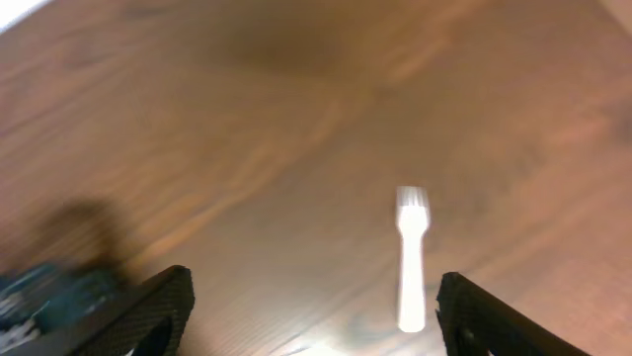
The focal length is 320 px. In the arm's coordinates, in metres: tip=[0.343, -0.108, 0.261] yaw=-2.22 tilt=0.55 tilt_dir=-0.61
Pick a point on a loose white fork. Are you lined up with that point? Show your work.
Loose white fork: pixel (410, 258)
Spot straight below the gripper: (319, 237)
Gap right in the picture ≈ 0.101 m
Gap up in the picture ≈ -0.022 m
Picture right, in the arm's axes = (cos(yaw), sin(yaw)) = (cos(-2.22), sin(-2.22)) = (-0.605, -0.797)
Picture up, in the arm's axes = (-sin(yaw), cos(yaw)) = (0.797, -0.605)
Move = gap right × picture right + gap up × picture up = 0.101 × (-0.605, -0.797) + (-0.022) × (0.797, -0.605) = (-0.079, -0.067) m
Target = tip + move = (0.343, -0.108) + (-0.079, -0.067) = (0.264, -0.175) m
Length of the move = √((-0.079)² + (-0.067)²) = 0.104 m
Lined up (within 0.02 m)? 0.104 ≥ 0.02, so no
